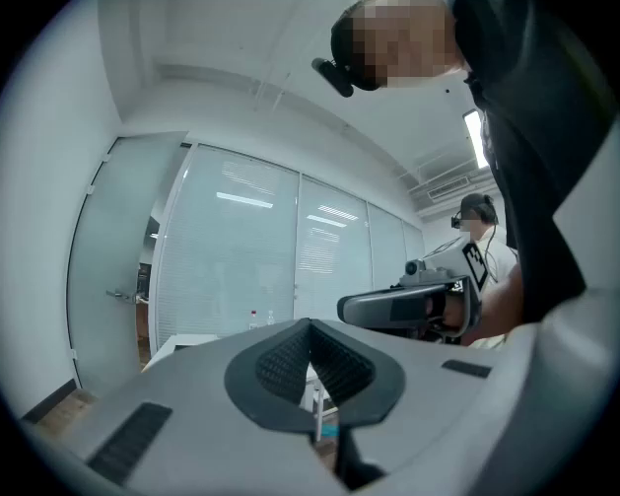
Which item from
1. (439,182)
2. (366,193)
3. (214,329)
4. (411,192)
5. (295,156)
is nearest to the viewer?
(214,329)

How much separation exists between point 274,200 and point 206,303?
107.5cm

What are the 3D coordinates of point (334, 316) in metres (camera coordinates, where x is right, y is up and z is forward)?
(0.263, -0.726, 1.497)

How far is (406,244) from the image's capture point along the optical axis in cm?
256.9

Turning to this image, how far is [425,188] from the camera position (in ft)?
9.26

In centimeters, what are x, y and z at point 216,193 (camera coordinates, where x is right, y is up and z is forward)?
(-81.2, 47.0, 112.2)

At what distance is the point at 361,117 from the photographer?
170.1cm

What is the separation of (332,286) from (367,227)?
1014mm

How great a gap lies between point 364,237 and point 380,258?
449mm

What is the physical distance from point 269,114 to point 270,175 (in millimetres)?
1012

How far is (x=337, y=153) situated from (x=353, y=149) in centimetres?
49.8

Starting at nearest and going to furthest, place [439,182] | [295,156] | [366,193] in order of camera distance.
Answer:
1. [295,156]
2. [366,193]
3. [439,182]

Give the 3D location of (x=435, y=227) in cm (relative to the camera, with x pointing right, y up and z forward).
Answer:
(297.7, 48.4, 291.9)

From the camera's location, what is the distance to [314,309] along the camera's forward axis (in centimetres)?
139.7

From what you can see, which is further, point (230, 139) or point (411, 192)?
point (411, 192)

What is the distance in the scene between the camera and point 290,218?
1438 millimetres

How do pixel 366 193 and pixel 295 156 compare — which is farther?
pixel 366 193

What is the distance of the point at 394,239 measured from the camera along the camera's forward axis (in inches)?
92.57

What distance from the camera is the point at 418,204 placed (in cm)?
314.3

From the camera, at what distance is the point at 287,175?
4.950 feet

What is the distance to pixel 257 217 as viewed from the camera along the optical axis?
50.34 inches

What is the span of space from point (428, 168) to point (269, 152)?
305.4 cm

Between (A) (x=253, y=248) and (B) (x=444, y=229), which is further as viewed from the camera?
(B) (x=444, y=229)
